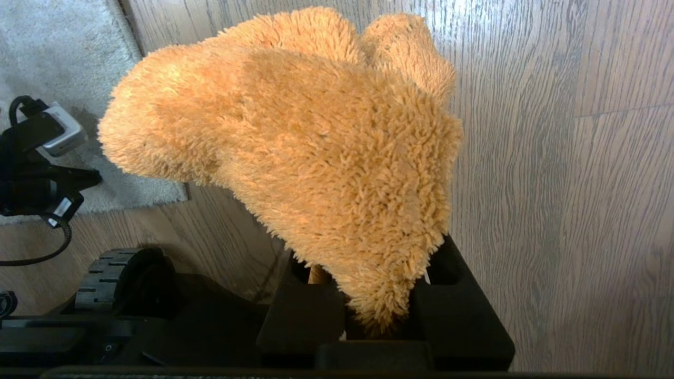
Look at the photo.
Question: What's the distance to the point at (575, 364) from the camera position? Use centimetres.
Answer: Maybe 60.0 centimetres.

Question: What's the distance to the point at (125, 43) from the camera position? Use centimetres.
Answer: Maybe 40.6 centimetres.

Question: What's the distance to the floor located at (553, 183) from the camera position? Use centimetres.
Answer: Maybe 47.8 centimetres.

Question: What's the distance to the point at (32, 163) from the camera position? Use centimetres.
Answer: Maybe 37.5 centimetres.

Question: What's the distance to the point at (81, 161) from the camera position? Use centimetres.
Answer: Maybe 45.9 centimetres.

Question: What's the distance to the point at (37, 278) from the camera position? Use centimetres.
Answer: Maybe 56.0 centimetres.

